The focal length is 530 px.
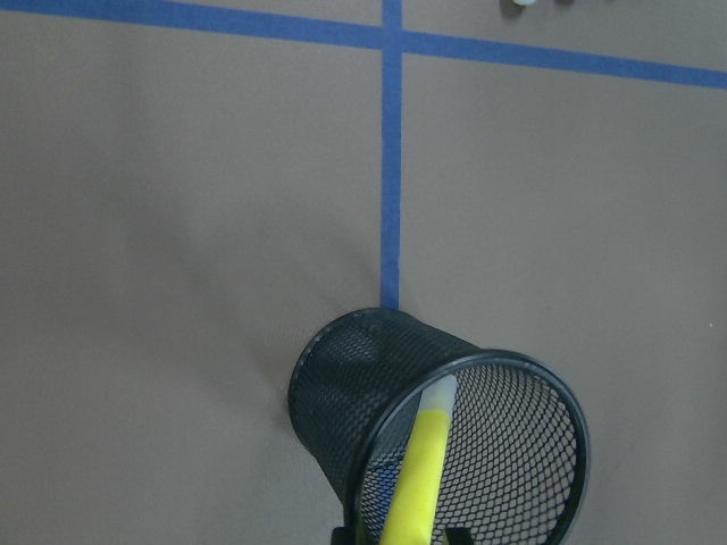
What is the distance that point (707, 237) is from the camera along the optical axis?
0.33m

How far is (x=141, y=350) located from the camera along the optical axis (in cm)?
21.9

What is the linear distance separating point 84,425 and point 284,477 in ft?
0.30

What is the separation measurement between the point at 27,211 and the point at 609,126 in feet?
0.93

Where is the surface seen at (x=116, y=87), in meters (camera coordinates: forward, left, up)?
(0.202, 0.095, 0.072)

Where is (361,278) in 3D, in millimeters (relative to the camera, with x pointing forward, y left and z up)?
(250, 1, -2)

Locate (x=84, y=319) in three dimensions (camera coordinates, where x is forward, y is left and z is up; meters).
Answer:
(0.210, 0.111, -0.018)

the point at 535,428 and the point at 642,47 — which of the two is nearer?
the point at 535,428

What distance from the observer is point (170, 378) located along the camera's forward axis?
0.739ft

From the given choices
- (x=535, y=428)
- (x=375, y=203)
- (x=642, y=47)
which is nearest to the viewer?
(x=535, y=428)

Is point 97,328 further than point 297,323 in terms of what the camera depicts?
No

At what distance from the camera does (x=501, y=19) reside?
256mm

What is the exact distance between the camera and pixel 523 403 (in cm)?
22.8

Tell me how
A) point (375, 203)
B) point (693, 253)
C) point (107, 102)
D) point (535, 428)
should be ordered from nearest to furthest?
point (107, 102) → point (535, 428) → point (375, 203) → point (693, 253)

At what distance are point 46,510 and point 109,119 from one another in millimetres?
160

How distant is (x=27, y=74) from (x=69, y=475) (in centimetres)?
15.8

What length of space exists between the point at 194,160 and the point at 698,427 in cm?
35.4

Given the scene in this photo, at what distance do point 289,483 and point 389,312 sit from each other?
0.311 feet

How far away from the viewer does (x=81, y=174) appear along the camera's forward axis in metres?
0.20

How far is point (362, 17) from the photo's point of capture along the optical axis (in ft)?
0.76

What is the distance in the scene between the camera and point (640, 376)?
0.32 m

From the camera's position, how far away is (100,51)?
0.20 meters

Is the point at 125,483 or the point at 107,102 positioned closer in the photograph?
the point at 107,102
